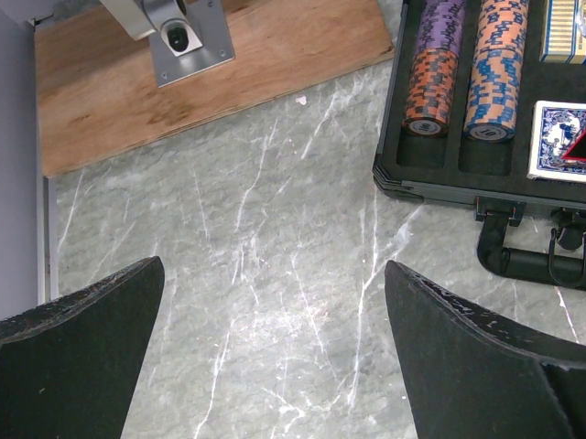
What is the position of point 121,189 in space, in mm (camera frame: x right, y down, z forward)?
(-204, -35, 465)

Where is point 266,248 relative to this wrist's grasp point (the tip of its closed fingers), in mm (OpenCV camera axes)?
(-19, 11, 258)

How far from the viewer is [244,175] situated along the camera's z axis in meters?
0.433

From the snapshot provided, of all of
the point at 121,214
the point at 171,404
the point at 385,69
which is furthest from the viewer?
the point at 121,214

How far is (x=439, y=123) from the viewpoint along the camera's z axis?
33.6 cm

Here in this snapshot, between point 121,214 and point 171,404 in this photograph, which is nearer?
point 171,404

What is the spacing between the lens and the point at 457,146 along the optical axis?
33.7 centimetres

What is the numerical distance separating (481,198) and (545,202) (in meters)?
0.047

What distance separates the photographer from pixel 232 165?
439mm

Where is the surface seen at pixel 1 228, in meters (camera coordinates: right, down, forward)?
(-0.352, 0.010, 0.467)

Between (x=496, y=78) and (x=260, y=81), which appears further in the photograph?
(x=260, y=81)

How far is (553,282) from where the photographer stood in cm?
33.0

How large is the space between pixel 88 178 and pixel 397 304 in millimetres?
457

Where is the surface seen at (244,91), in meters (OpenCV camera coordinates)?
(-0.054, -0.145, 0.444)

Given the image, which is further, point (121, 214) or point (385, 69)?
point (121, 214)

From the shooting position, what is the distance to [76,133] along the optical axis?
48.2 centimetres

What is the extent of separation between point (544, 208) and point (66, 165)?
508mm

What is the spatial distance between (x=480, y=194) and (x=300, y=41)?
259mm

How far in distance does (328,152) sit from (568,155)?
20.9cm

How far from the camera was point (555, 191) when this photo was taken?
1.011 ft

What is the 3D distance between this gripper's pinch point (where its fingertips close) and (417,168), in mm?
232

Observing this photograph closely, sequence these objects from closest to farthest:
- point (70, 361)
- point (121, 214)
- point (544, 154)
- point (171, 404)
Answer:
point (70, 361)
point (544, 154)
point (171, 404)
point (121, 214)

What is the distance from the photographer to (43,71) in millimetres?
520

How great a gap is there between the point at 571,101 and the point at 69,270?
1.738 ft

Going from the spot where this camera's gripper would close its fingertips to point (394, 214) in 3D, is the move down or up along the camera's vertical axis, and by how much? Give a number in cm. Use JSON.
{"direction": "up", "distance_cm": 2.3}

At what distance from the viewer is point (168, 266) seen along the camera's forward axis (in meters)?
0.427

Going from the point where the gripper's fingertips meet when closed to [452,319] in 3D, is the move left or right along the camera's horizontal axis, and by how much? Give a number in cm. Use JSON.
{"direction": "right", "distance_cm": 4.4}
